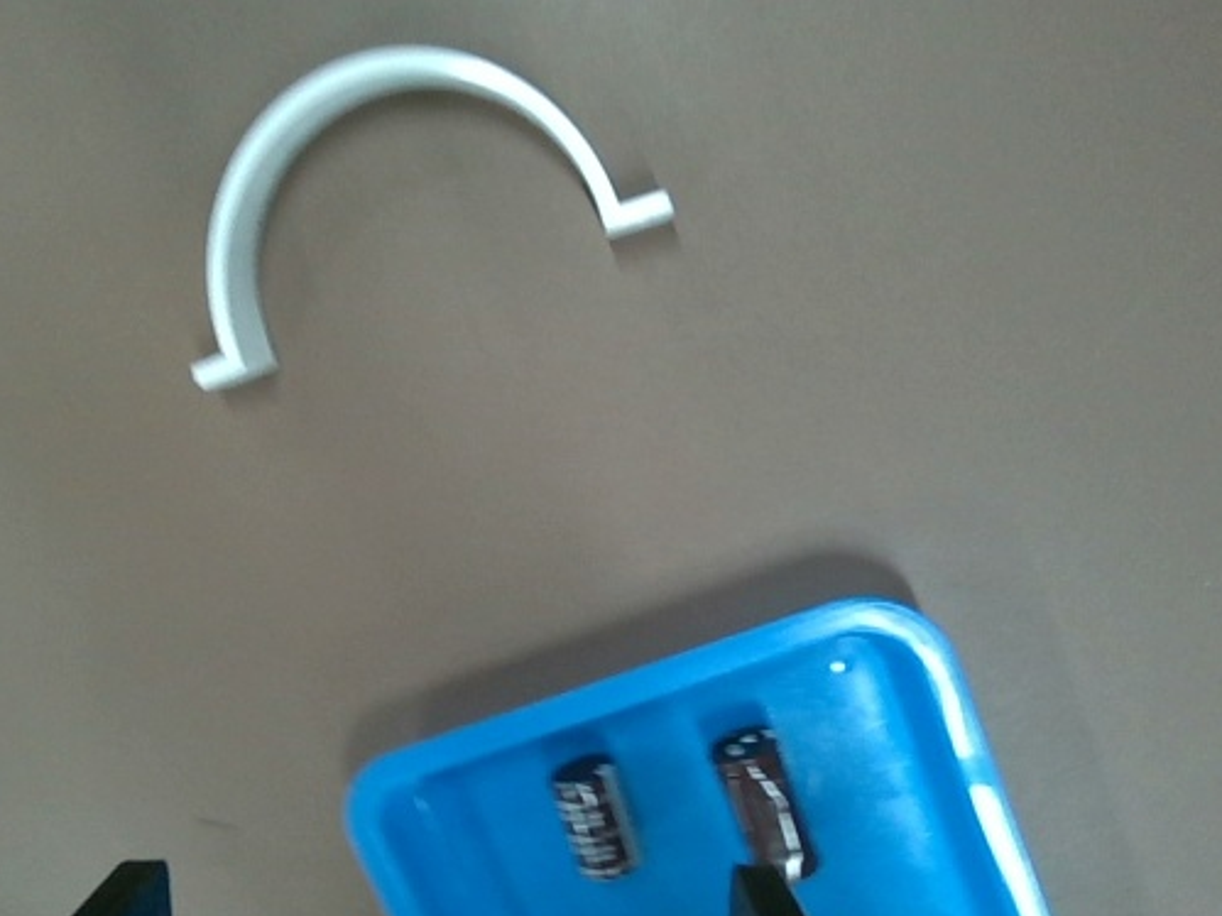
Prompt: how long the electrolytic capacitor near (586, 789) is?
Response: Roughly 5.2 cm.

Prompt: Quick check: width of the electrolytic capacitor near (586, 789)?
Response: About 2.7 cm, judging by the image.

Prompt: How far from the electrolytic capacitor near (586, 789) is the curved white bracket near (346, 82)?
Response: I get 29.2 cm.

